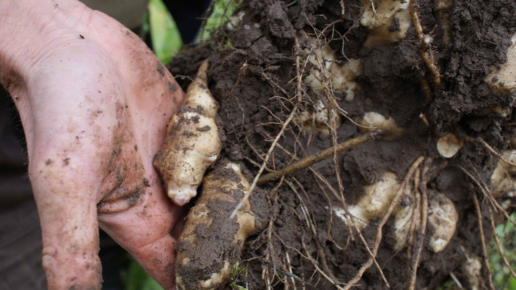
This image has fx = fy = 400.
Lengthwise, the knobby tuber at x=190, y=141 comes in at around 3.6 in.
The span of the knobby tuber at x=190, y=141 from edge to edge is 1.4 in.
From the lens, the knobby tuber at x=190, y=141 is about 9.8 in away.
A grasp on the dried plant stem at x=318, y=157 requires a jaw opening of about 0.2 in.
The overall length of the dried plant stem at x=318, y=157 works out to 3.4 in.
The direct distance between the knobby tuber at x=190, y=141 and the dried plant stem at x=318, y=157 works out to 3.2 in.
